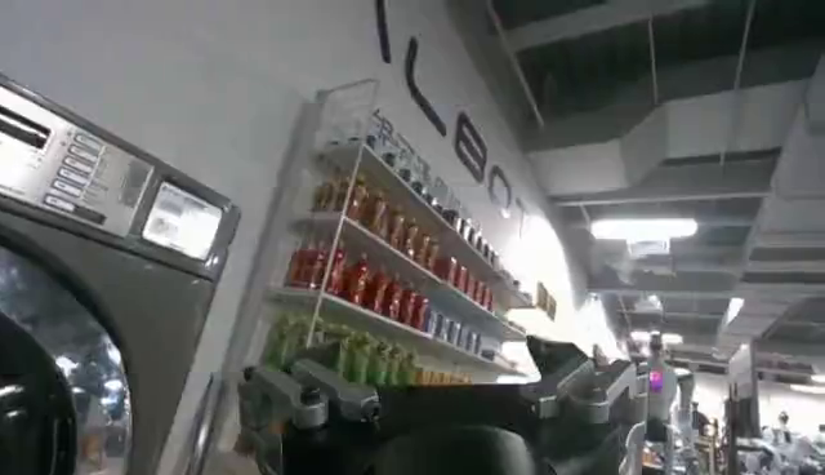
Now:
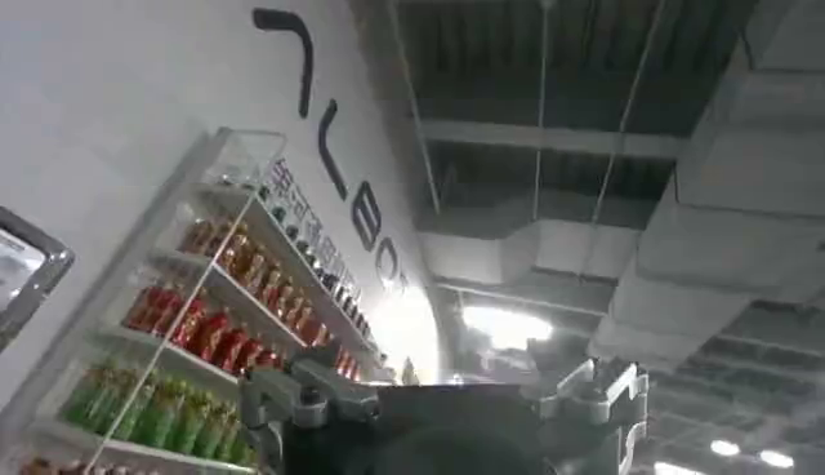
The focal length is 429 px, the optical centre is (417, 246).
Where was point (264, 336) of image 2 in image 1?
[402, 276]
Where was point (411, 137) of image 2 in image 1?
[498, 53]
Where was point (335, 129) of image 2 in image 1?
[421, 66]
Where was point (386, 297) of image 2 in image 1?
[506, 225]
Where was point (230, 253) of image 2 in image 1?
[355, 204]
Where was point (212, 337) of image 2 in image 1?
[358, 283]
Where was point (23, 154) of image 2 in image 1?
[176, 156]
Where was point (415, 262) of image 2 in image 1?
[529, 185]
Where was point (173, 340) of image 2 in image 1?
[328, 290]
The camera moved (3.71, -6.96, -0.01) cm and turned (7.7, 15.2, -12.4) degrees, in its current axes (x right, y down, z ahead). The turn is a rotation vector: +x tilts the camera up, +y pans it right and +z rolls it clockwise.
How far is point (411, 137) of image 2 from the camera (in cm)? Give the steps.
In image 1: (498, 53)
Lens distortion: small
Without the rotation = (498, 53) rotated by (-7.7, -15.2, 12.4) degrees = (414, 131)
Parallax in y = 131 - 137 = -6 px, too small to triangulate
Estimated depth: about 445.5 cm
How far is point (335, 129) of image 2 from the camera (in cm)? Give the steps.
In image 1: (421, 66)
Lens distortion: small
Without the rotation = (421, 66) rotated by (-7.7, -15.2, 12.4) degrees = (340, 120)
Parallax in y = 120 - 129 = -9 px, too small to triangulate
Estimated depth: about 298.3 cm
